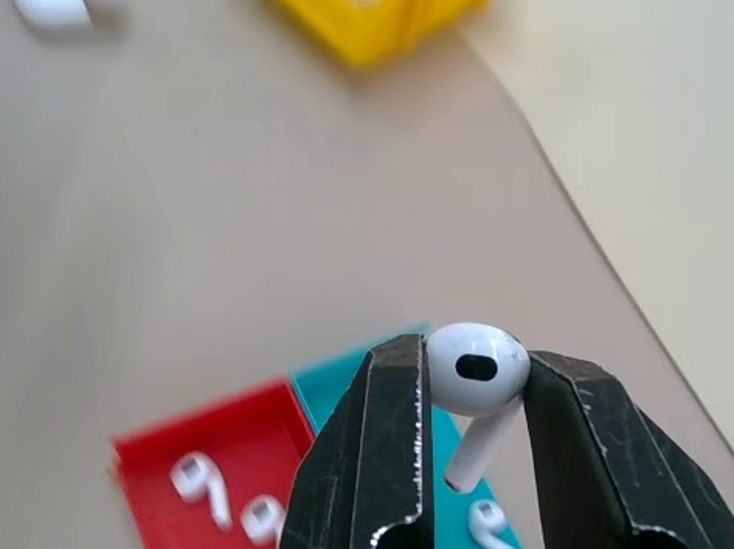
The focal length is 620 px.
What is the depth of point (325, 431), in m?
0.070
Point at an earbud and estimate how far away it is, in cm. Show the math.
Position in the image: (197, 476)
Endpoints: (182, 457), (228, 527)
Apparent span = sqrt((228 - 182)^2 + (527 - 457)^2) = 84 px
Actual span ≈ 3.3 cm
Depth = focal length * actual span / apparent span = 620 * 3.3 / 84 = 24.4 cm
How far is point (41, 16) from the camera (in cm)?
30.8
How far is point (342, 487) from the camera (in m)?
0.063
